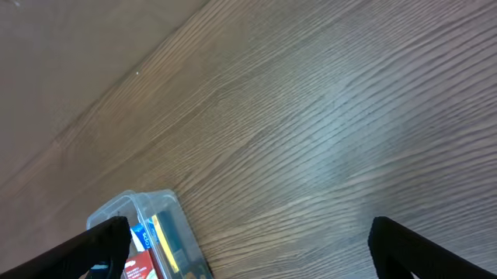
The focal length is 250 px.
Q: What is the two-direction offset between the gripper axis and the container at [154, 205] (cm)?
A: left: 16.4 cm / down: 22.0 cm
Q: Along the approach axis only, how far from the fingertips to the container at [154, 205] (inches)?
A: 11.0 in
